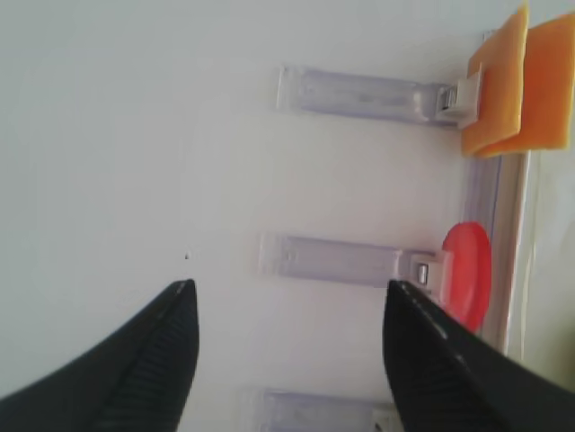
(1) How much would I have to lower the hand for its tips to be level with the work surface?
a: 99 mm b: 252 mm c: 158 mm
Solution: b
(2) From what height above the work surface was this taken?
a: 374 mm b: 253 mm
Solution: a
